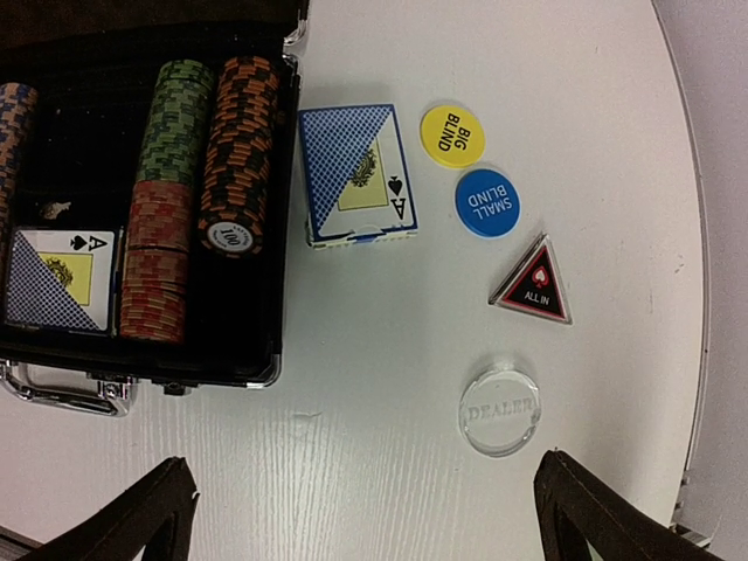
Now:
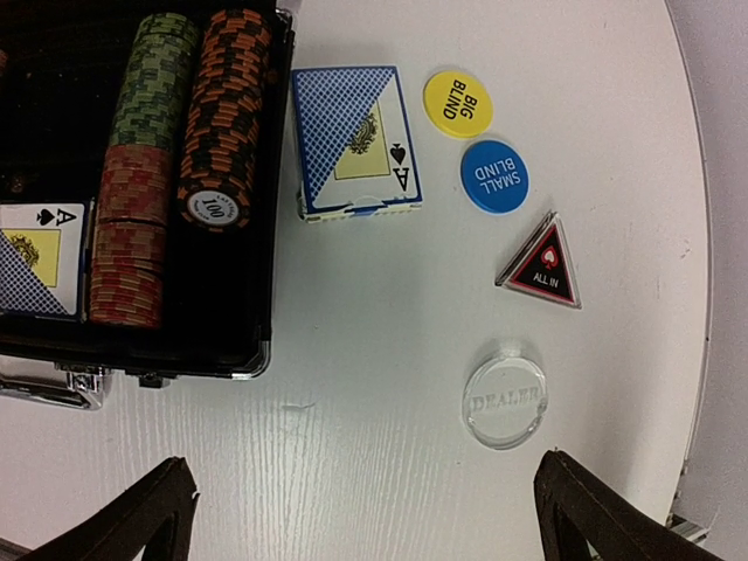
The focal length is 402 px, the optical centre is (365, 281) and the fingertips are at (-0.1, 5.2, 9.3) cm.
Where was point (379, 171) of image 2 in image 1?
[379, 202]
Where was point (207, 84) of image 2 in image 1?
[223, 126]
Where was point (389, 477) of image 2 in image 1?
[391, 482]
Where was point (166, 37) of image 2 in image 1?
[185, 83]
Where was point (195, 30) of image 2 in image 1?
[211, 75]
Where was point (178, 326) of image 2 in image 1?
[199, 341]
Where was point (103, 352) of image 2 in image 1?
[132, 363]
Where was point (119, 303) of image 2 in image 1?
[147, 320]
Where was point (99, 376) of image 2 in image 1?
[128, 385]
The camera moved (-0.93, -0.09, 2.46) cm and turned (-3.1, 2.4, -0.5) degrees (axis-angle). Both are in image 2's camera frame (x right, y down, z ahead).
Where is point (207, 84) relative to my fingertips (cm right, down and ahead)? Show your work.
In image 1: (223, 126)
Lens distortion: too large to triangulate
Estimated depth ≈ 17.7 cm
Right of the camera ≈ -8.0 cm
Down from the camera ≈ -10.0 cm
From the fingertips = (right, down, depth) - fingertips = (-8.0, -10.0, 17.7) - (-0.1, 5.2, 9.3) = (-7.9, -15.2, 8.4) cm
Between the fingers? no
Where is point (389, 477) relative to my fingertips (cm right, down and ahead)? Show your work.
In image 1: (391, 482)
Lens distortion: too large to triangulate
Estimated depth ≈ 23.2 cm
Right of the camera ≈ 1.5 cm
Down from the camera ≈ 12.3 cm
From the fingertips = (right, down, depth) - fingertips = (1.5, 12.3, 23.2) - (-0.1, 5.2, 9.3) = (1.6, 7.1, 13.9) cm
Between the fingers? no
